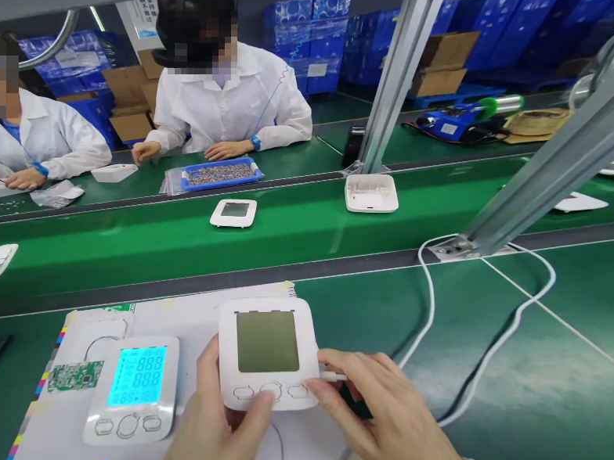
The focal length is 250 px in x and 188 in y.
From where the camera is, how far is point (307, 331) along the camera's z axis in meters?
0.262

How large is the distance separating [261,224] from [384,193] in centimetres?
29.2

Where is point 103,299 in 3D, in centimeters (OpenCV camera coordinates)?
(-31.5, 14.8, 33.0)

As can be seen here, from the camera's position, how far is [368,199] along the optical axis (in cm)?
61.1

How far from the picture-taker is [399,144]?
3.413 ft

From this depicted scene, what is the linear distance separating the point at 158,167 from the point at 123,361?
87.7 cm

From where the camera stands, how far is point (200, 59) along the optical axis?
52.1 centimetres

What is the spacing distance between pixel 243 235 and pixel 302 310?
0.926 feet

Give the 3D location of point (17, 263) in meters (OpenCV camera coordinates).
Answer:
(-0.596, 0.098, 0.387)

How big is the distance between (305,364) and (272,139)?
810mm

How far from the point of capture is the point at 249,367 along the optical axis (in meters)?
0.293

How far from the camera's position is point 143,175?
0.789 m

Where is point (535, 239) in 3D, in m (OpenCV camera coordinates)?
(0.384, 0.019, 0.574)

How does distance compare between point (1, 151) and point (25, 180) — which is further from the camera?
point (1, 151)

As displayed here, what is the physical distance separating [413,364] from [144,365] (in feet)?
1.061

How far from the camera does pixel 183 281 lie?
377mm

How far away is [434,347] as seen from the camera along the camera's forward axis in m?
0.371

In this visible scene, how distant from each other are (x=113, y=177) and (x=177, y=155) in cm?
38.0

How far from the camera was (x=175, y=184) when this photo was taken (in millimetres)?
623
